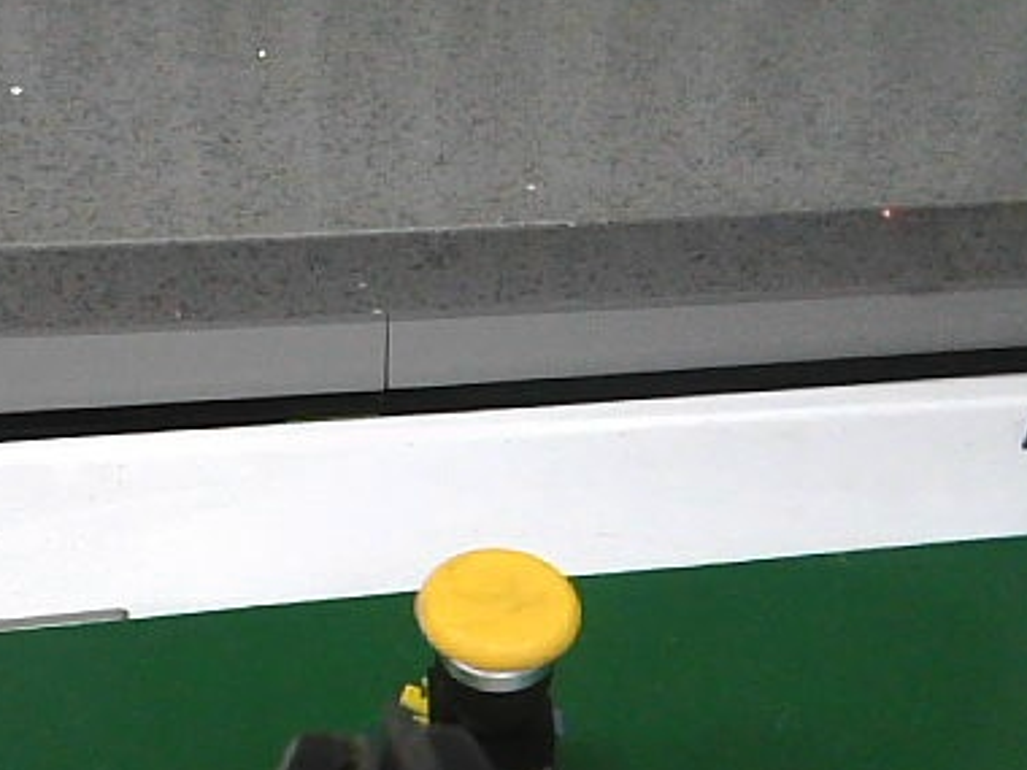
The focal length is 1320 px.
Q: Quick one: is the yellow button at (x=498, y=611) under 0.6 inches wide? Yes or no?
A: No
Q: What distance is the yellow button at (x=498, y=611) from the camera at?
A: Somewhere near 11.7 inches.
